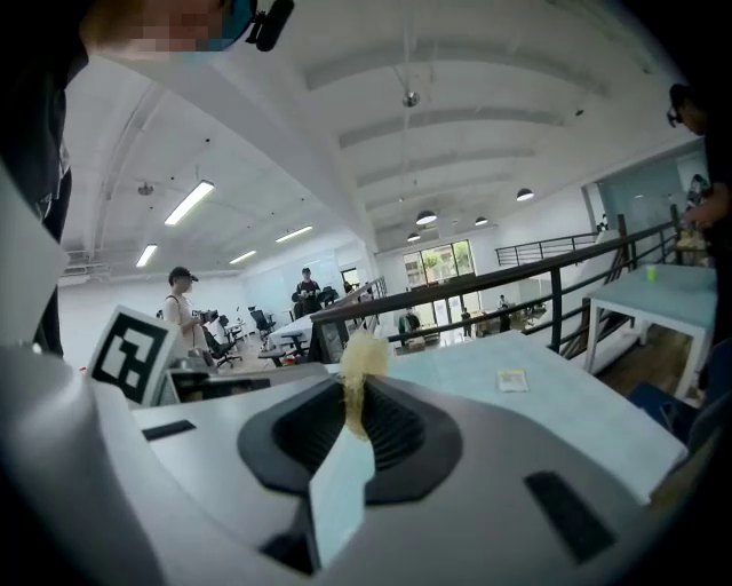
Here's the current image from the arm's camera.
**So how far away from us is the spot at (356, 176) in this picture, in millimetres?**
The camera is 3685 millimetres from the spot at (356, 176).

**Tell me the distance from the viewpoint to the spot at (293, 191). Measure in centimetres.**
The spot at (293, 191) sits about 353.5 centimetres away.

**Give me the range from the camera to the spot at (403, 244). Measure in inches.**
Around 242.5 inches.

